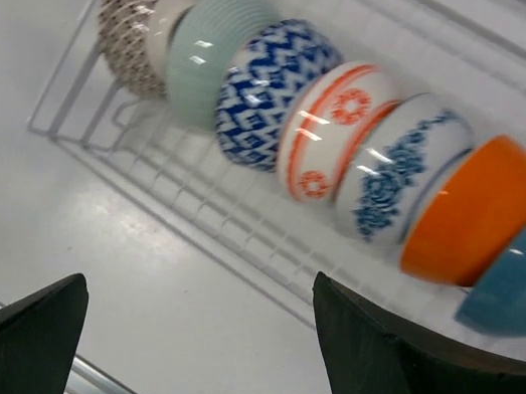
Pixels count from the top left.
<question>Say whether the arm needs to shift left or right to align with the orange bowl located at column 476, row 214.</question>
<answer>Right</answer>
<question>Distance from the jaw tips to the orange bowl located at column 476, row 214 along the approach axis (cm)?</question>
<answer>About 8.3 cm</answer>
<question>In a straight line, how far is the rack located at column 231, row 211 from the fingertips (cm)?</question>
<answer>About 26.6 cm</answer>
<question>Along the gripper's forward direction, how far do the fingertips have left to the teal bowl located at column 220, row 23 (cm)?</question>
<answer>About 20.0 cm</answer>
